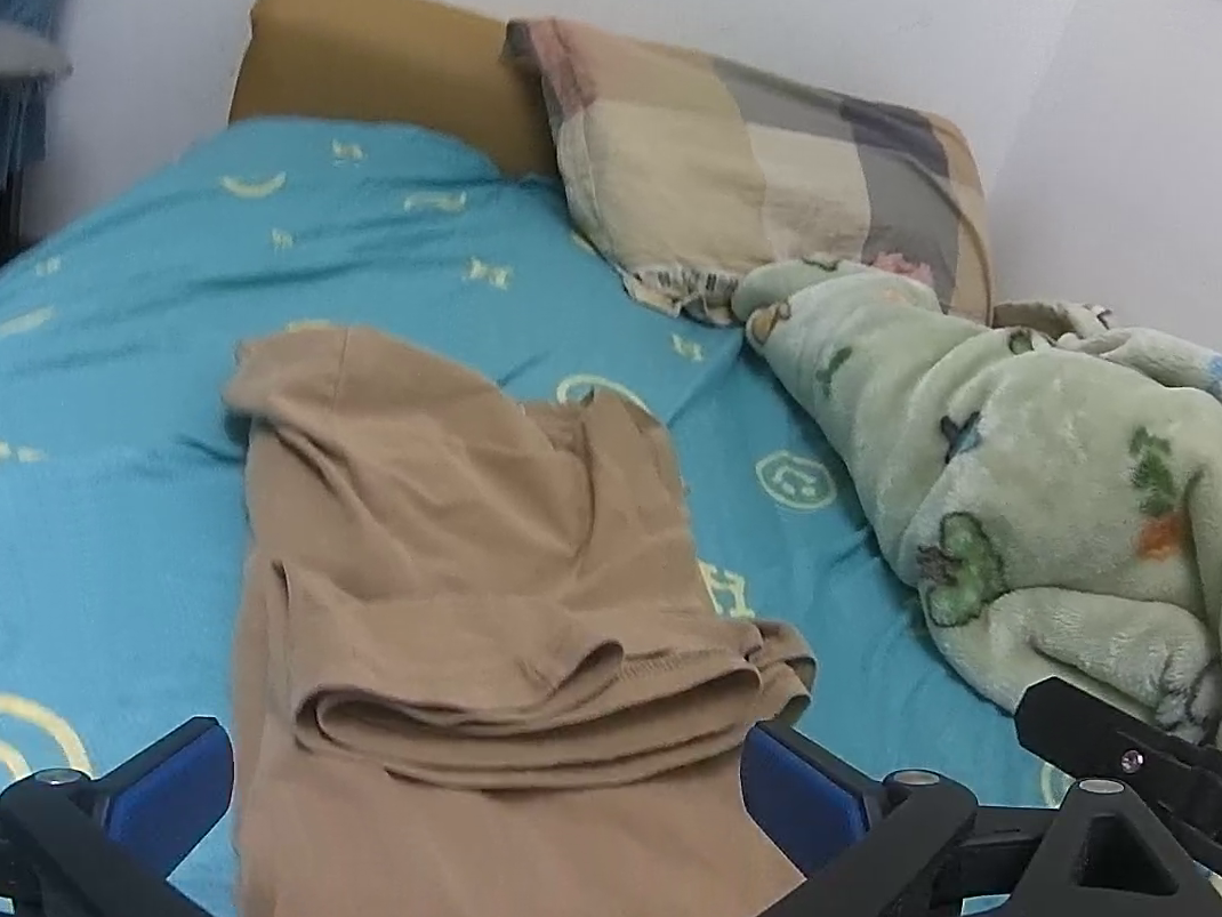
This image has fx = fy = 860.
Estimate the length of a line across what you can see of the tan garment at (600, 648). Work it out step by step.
Real span ≈ 22.1 cm
Endpoints: (235, 654), (802, 645)
Span in pixels = sqrt((802 - 235)^2 + (654 - 645)^2) = 567 px
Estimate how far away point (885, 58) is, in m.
0.990
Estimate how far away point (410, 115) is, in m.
0.929
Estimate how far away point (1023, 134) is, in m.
1.032
